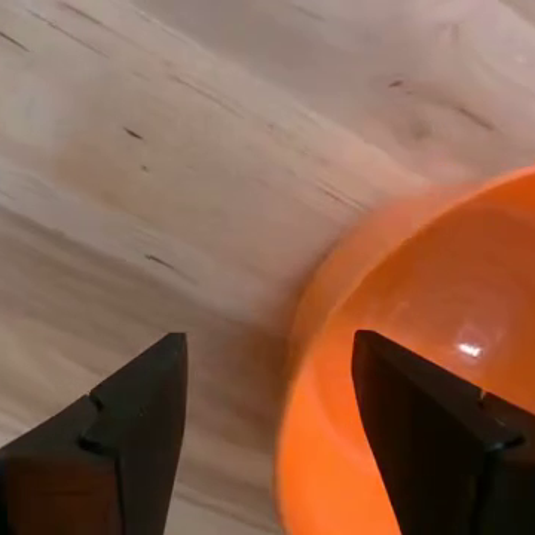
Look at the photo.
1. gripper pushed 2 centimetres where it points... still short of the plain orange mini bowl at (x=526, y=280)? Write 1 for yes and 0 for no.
1
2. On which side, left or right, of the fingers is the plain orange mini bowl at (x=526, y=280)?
My answer: right.
